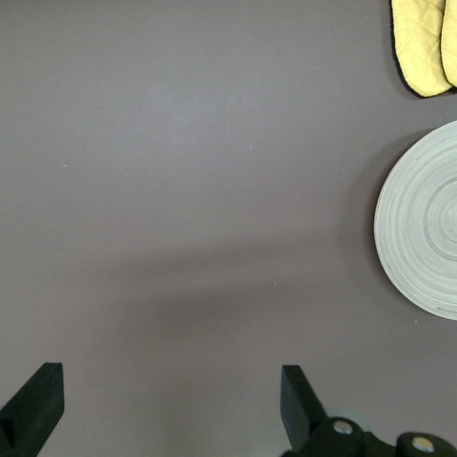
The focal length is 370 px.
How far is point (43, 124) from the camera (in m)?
0.541
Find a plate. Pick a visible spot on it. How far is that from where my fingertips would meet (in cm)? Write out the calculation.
Where the fingertips would meet: pixel (174, 372), depth ≈ 16.4 cm
Plate: pixel (436, 219), depth ≈ 54.2 cm
Forward = object depth - fingertip depth = 54.2 - 16.4 = 37.8 cm
Right of the fingertips ≈ 36.5 cm
Down from the fingertips ≈ -8.2 cm
Straight-line distance = √(forward² + right² + down²) = √(37.8² + 36.5² + (-8.2)²) = 53.2 cm
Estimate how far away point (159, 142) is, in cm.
54.3
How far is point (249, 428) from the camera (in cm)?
61.4
